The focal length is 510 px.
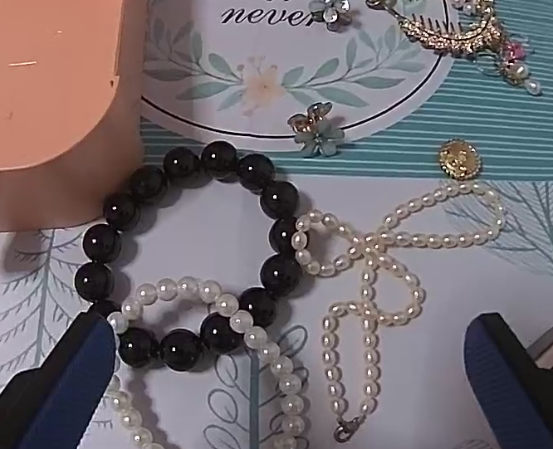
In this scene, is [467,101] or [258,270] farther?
[467,101]

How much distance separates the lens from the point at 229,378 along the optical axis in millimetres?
180

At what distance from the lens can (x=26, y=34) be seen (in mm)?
242

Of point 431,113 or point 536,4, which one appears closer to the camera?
point 431,113

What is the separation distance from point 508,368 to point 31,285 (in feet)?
0.575

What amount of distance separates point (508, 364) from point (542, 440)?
0.82 inches

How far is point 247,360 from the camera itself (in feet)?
0.596

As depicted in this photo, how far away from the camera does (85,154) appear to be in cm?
16.7

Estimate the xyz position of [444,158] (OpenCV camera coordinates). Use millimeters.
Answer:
(73, -28, 213)

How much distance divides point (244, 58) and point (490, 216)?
0.447 ft

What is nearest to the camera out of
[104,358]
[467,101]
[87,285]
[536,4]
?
[104,358]

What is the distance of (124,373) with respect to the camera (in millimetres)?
179

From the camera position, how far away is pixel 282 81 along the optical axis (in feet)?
0.763

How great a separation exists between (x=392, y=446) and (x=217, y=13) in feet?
0.720

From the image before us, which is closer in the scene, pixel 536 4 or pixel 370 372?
pixel 370 372

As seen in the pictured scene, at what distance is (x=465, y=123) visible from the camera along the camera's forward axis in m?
0.226

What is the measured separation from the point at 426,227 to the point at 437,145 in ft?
0.137

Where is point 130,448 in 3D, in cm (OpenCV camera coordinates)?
(-5.3, 8.2, 16.8)

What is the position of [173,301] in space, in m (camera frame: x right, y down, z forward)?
(-0.039, 0.030, 0.191)

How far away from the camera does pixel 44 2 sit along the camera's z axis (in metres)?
0.251

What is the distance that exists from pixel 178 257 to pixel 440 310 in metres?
0.104

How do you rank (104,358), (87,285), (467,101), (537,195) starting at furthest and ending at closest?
1. (467,101)
2. (537,195)
3. (87,285)
4. (104,358)

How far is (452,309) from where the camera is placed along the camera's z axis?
0.191 metres
